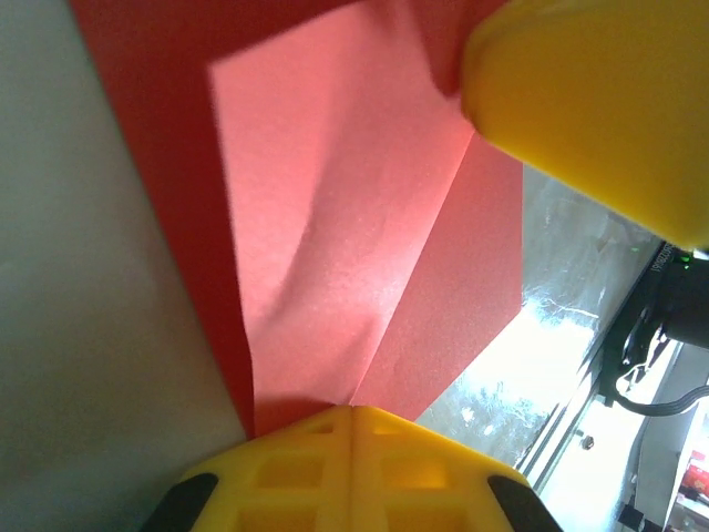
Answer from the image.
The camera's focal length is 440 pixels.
Guess how far the point at (x=475, y=306) is from the lens.
4.9 inches.
Which of the point at (x=689, y=300) and the point at (x=481, y=387) is the camera farther from?
The point at (x=689, y=300).
How far back from the lens is the point at (x=430, y=280)?
4.0 inches.
Which is nearer to us in this shot, the point at (x=618, y=486) or the point at (x=372, y=254)?
The point at (x=372, y=254).
What depth would a depth sensor at the camera report for the point at (x=595, y=372)?
10.6 inches.
Compute the norm of the vector from the point at (x=595, y=372) to the point at (x=372, y=254).
9.8 inches.
